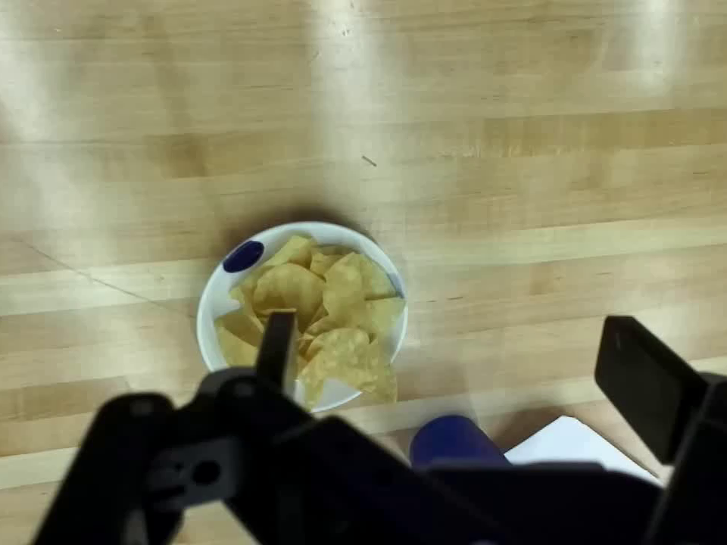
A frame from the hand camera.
**Please compute the straight-line distance between pixel (706, 138) and pixel (75, 359). Give it in cm. No need to be exact. Number only.**
45

**Would pixel (706, 138) be farther from the viewpoint than pixel (20, 222)? True or false?**
true

**So how far away from us is pixel (363, 413) in this picture, in cm? No need to be exact. Number only.**
42

**Calculate the distance from pixel (363, 413) to pixel (493, 134). Give it in cm. No need to be exact. Number only.**
22

**Camera-to-pixel (611, 322) range, in cm? No need to be exact. Number only.**
16

**What is the distance between the camera and pixel (75, 359), in cm? No need to be exact. Number only.**
35

